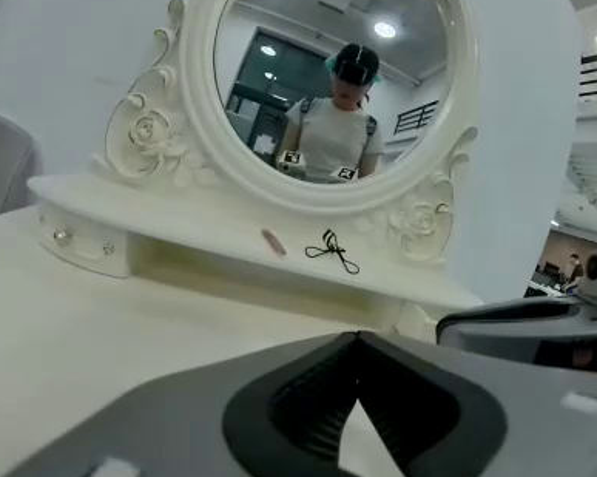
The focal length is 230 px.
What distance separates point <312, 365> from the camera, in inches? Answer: Roughly 3.0 in.
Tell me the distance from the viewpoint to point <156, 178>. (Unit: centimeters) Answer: It's about 36.4 cm away.
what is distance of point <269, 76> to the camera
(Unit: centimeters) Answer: The depth is 36.6 cm.
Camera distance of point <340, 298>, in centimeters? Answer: I'd say 41.4 cm.
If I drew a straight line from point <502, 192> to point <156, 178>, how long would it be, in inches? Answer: That's roughly 29.4 in.
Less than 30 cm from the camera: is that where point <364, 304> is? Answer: nope
